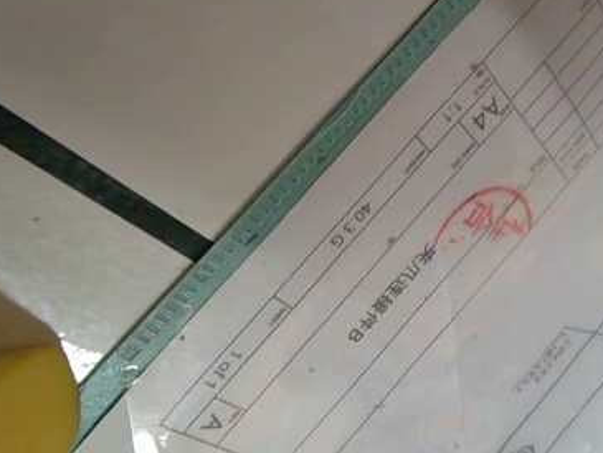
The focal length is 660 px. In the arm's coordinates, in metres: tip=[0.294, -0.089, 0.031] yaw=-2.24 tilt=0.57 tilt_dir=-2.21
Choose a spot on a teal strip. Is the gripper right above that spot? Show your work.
Teal strip: at (402, 63)
Where the gripper would land: (314, 290)
Gap right in the image ≈ 0.017 m
Gap up in the image ≈ 0.038 m
Image right, in the arm's axes = (cos(yaw), sin(yaw)) = (cos(-2.24), sin(-2.24)) = (-0.620, -0.784)
Image up, in the arm's axes = (-sin(yaw), cos(yaw)) = (0.784, -0.620)
Move = gap right × image right + gap up × image up = 0.017 × (-0.620, -0.784) + 0.038 × (0.784, -0.620) = (0.019, -0.037) m
Goal = tip + move = (0.294, -0.089) + (0.019, -0.037) = (0.313, -0.126) m
Length of the move = √(0.019² + (-0.037)²) = 0.042 m
Lined up (within 0.02 m)? 0.042 ≥ 0.02, so no
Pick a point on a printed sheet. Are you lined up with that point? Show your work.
Printed sheet: at (550, 238)
Where the gripper would land: (314, 290)
Gap right in the image ≈ 0.055 m
Gap up in the image ≈ -0.008 m, after correcting for the viewing angle (in raw pixels, the point is above the landing spot)
Image right, in the arm's axes = (cos(yaw), sin(yaw)) = (cos(-2.24), sin(-2.24)) = (-0.620, -0.784)
Image up, in the arm's axes = (-sin(yaw), cos(yaw)) = (0.784, -0.620)
Move = gap right × image right + gap up × image up = 0.055 × (-0.620, -0.784) + (-0.008) × (0.784, -0.620) = (-0.040, -0.038) m
Goal = tip + move = (0.294, -0.089) + (-0.040, -0.038) = (0.254, -0.127) m
Length of the move = √((-0.040)² + (-0.038)²) = 0.055 m
Lined up (within 0.02 m)? 0.055 ≥ 0.02, so no
